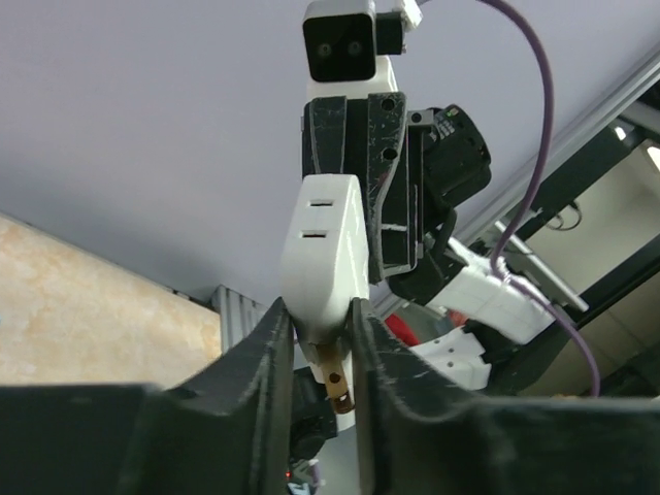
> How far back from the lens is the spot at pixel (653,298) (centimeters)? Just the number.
363.7
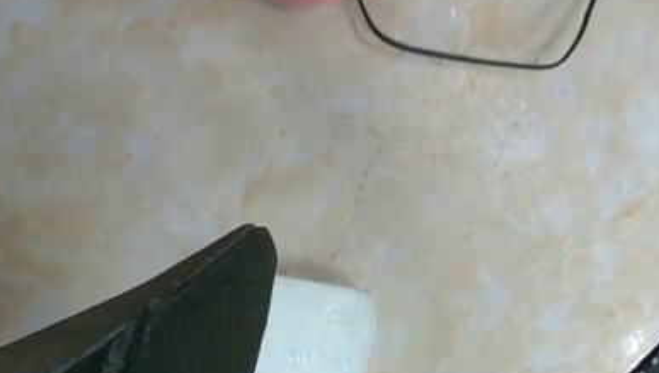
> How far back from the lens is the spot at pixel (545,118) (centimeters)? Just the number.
31.3
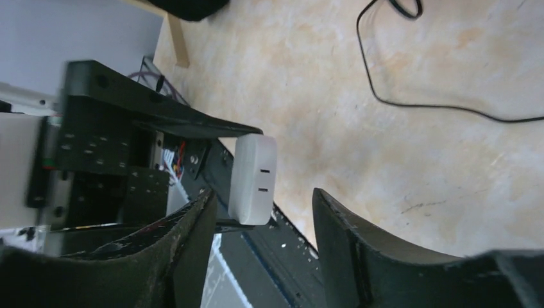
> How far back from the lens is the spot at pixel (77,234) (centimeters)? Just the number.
14.2
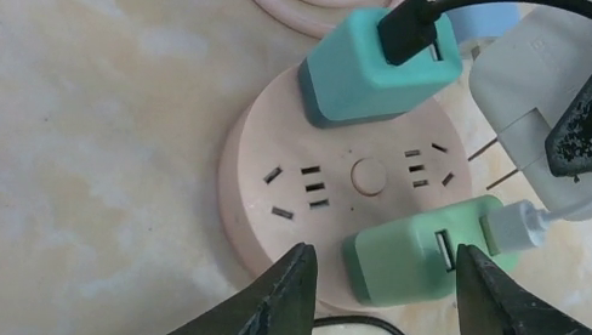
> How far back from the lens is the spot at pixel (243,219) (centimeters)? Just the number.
18.5
